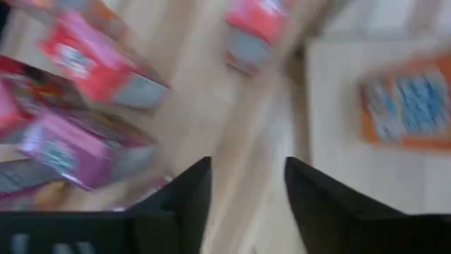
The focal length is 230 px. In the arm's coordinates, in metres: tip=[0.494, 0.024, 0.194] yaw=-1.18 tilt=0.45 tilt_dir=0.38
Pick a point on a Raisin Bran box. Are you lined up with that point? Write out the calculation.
Raisin Bran box: pixel (83, 142)
Where the gripper would land: (234, 154)
Error right in the picture: about -0.126 m
Error up in the picture: about 0.013 m
Picture right, in the arm's axes = (cos(yaw), sin(yaw)) = (cos(-1.18), sin(-1.18)) = (0.381, -0.925)
Picture up, in the arm's axes = (-sin(yaw), cos(yaw)) = (0.925, 0.381)
Move = error right * picture right + error up * picture up = -0.126 * (0.381, -0.925) + 0.013 * (0.925, 0.381) = (-0.036, 0.122) m
New position = tip + move = (0.494, 0.024) + (-0.036, 0.122) = (0.458, 0.146) m
Length of the move = sqrt((-0.036)^2 + 0.122^2) = 0.127 m
Lined up (within 0.02 m)? 0.127 >= 0.02, so no
